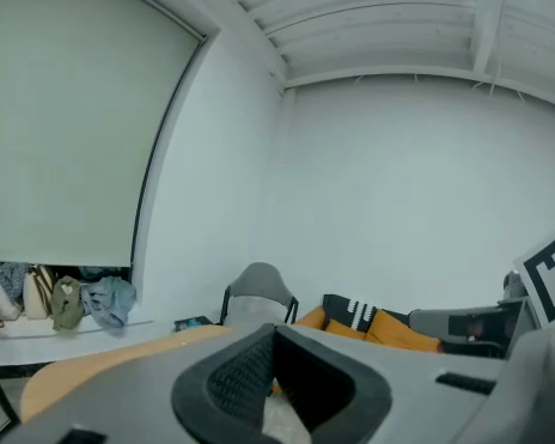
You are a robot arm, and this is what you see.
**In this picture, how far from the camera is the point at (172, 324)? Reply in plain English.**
The camera sees the point at (172, 324) at a depth of 1.12 m.

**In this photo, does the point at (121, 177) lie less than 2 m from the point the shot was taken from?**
Yes.

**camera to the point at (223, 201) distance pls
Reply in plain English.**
Along the camera's viewing axis, the point at (223, 201) is 1.45 m out.

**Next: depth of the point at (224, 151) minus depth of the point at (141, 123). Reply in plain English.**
Seen from the camera, the point at (224, 151) lies further off than the point at (141, 123) by about 0.41 m.

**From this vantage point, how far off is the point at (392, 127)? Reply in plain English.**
The point at (392, 127) has a depth from the camera of 1.37 m.

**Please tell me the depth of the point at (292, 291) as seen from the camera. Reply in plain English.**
From the lens, the point at (292, 291) is about 1.57 m away.

